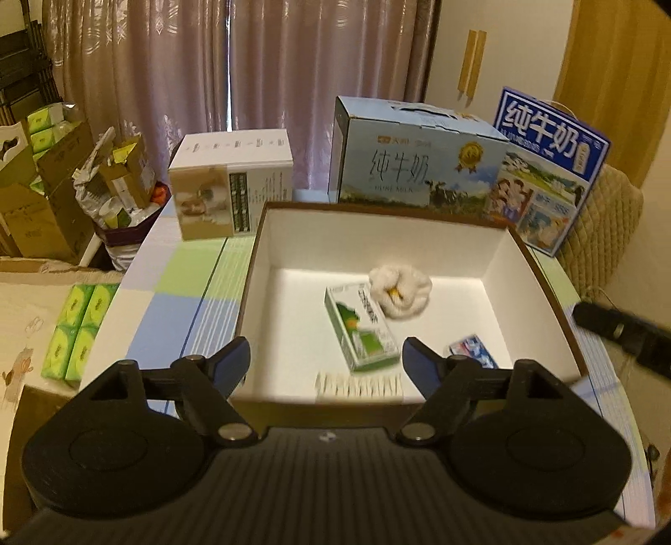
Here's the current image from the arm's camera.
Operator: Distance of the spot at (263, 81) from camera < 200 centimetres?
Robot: Yes
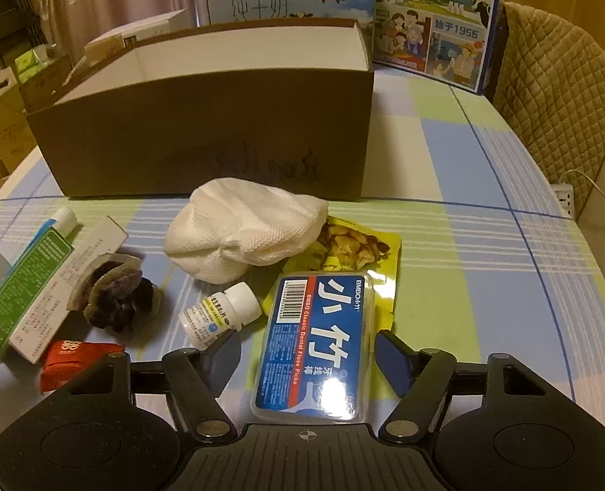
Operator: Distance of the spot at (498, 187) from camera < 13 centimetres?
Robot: No
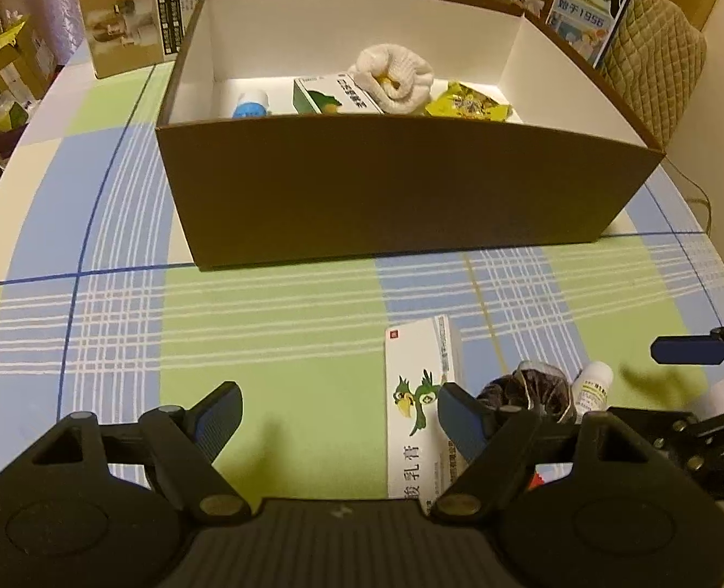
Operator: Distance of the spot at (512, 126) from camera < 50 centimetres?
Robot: Yes
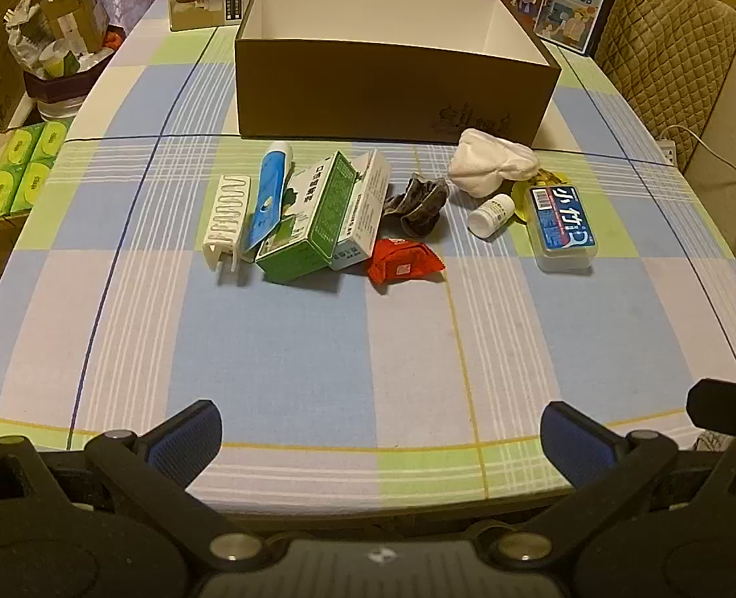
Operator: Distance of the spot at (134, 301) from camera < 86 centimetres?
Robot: Yes
